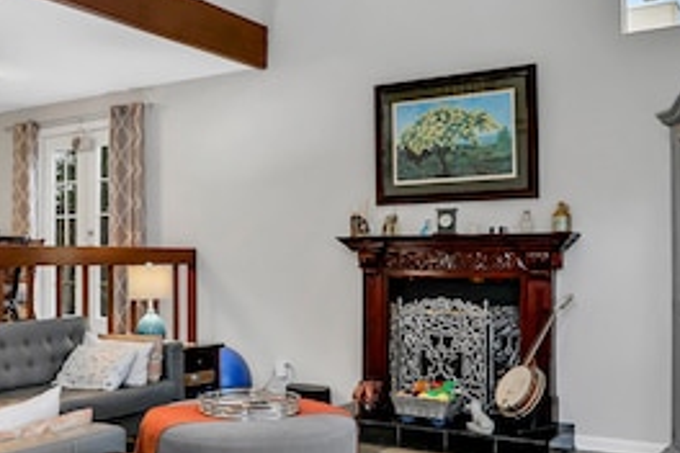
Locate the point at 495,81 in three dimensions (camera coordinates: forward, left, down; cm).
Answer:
(569, -96, -92)

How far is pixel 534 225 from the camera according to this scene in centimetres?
559

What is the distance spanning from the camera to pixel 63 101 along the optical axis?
7.75 m

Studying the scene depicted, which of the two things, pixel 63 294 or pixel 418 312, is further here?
pixel 63 294

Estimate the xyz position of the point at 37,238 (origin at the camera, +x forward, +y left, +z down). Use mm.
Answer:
(7952, 2930, 111)

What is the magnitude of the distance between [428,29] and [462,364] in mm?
2256

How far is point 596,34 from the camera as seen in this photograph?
542cm

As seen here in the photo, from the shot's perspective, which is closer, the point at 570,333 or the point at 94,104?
the point at 570,333

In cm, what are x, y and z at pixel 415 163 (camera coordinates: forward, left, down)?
(597, -49, -42)

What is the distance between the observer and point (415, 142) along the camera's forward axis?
5966 millimetres

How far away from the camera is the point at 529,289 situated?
5.45 metres

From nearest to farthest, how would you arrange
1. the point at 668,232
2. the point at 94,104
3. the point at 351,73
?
the point at 668,232 → the point at 351,73 → the point at 94,104

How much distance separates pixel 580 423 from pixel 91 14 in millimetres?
3867

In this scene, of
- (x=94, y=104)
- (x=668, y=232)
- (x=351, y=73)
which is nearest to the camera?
(x=668, y=232)

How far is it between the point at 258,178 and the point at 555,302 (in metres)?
2.43

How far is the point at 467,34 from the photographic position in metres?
5.85

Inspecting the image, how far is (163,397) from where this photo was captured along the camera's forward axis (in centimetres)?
493

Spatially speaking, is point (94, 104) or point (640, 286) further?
point (94, 104)

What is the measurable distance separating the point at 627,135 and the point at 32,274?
4481 mm

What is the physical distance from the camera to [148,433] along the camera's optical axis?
146 inches

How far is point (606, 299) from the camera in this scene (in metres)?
5.36

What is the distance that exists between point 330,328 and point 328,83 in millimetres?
1795

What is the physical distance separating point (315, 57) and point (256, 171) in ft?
3.18
